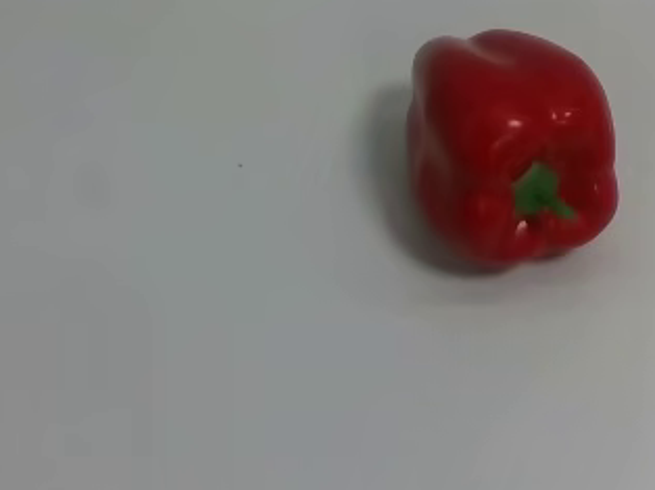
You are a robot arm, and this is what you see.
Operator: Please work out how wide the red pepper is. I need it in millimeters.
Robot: Approx. 71 millimeters
